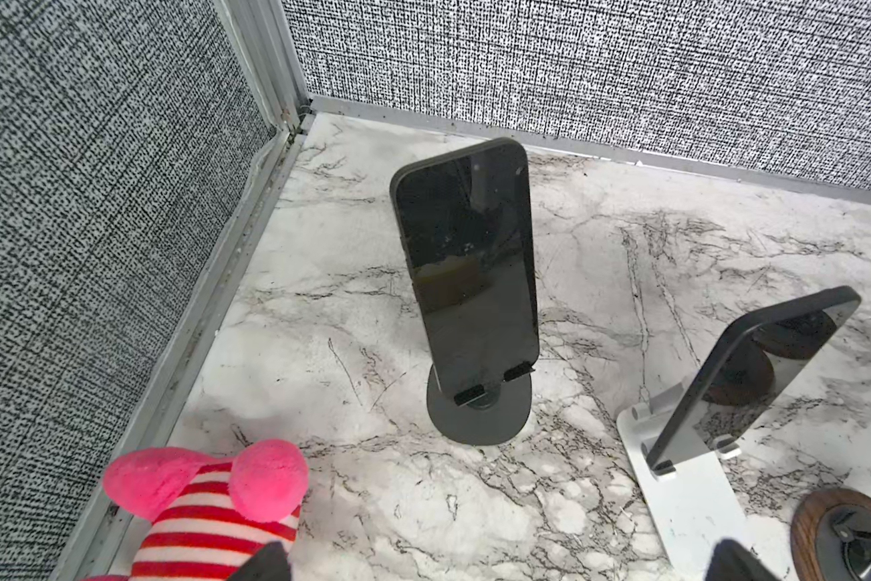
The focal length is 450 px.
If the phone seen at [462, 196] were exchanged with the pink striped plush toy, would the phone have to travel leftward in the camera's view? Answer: yes
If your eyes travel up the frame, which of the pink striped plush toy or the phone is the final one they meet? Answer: the phone
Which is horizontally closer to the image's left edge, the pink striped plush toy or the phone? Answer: the pink striped plush toy
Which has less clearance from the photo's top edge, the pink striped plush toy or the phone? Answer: the phone
